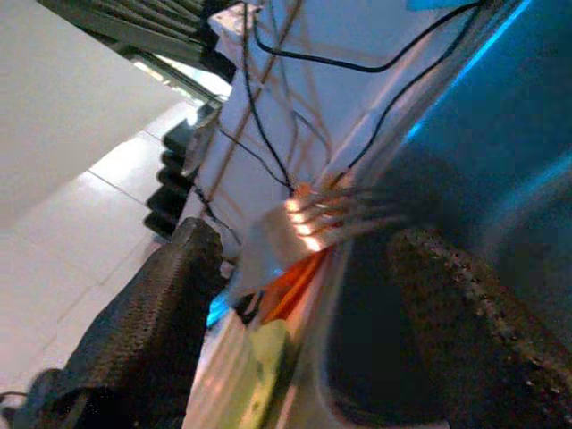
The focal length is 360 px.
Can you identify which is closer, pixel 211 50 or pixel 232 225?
pixel 211 50

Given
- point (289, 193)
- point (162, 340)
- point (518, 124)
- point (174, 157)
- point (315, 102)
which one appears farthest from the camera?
point (174, 157)

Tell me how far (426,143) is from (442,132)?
0.79 inches

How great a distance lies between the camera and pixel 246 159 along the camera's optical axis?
0.645 metres

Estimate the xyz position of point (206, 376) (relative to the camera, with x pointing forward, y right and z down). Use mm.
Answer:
(288, -65, 135)

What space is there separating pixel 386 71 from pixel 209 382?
41.7 cm

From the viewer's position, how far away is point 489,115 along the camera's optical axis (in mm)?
367

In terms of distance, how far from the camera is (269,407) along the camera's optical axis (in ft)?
0.967

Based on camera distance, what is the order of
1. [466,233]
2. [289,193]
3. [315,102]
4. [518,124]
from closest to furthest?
[518,124] → [466,233] → [315,102] → [289,193]

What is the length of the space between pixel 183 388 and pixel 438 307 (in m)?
0.055

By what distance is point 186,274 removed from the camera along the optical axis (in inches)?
2.95

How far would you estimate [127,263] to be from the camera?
0.955 m

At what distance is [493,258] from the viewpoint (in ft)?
1.309

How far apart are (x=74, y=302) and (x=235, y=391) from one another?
72.7cm

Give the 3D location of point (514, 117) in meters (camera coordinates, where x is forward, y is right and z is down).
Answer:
(0.359, 0.231, -0.093)

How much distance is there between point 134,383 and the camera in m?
0.055

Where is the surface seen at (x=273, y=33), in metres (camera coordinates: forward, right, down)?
(0.473, -0.018, -0.234)

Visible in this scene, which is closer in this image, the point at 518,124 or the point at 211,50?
the point at 518,124

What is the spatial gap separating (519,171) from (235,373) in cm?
35.8

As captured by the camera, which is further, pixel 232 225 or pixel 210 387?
pixel 232 225

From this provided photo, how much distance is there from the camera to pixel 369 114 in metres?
0.509

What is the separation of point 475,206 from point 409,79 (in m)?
0.178

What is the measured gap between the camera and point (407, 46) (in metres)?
0.414
